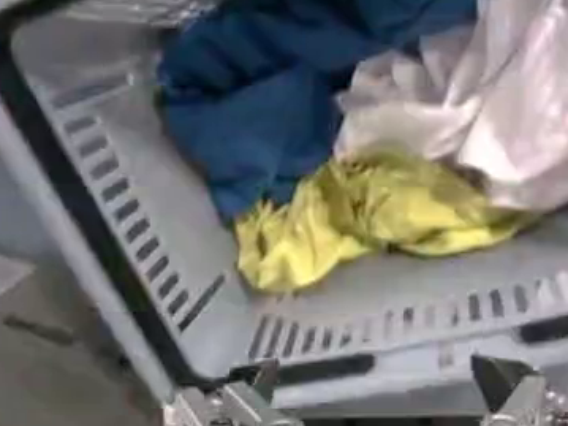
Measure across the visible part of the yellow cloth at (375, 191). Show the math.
Actual span ≈ 10.9 cm
Opposite edges: (366, 152), (388, 248)
Apparent span = √((388 − 366)² + (248 − 152)²) = 98 px
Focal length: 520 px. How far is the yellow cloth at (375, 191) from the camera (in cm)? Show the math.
Depth = focal length × actual span / apparent span = 520 × 10.9 / 98 = 57.8 cm
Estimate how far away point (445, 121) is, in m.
0.49
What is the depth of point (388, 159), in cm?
55.4
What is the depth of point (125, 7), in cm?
41.2
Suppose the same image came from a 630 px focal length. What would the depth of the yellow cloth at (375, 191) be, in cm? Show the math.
Depth = focal length × actual span / apparent span = 630 × 10.9 / 98 = 70.1 cm
